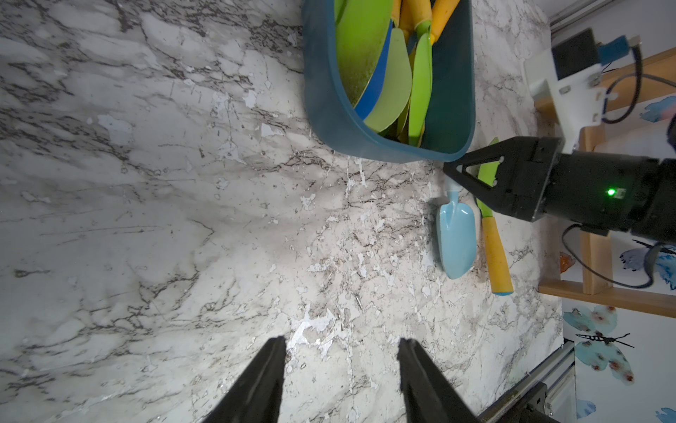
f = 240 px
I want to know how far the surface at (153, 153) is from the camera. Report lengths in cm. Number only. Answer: 14.7
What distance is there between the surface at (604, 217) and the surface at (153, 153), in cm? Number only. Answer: 31.2
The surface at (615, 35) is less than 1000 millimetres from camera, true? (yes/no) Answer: Yes
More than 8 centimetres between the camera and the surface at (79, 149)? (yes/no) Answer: Yes
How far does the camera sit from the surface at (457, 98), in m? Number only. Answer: 0.239
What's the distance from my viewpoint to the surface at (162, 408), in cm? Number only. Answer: 14.5
